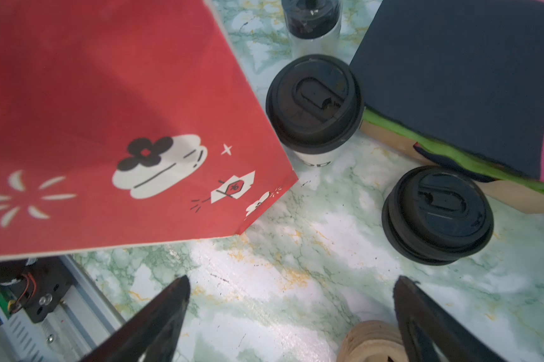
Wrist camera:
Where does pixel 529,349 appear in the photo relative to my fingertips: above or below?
below
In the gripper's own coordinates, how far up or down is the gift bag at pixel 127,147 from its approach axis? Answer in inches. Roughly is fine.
up 2 inches
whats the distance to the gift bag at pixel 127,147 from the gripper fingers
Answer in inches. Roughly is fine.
3 inches
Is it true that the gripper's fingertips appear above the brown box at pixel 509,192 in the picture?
no
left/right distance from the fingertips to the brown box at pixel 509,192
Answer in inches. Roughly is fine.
right 9 inches
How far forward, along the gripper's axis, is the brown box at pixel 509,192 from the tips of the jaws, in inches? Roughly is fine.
5 inches
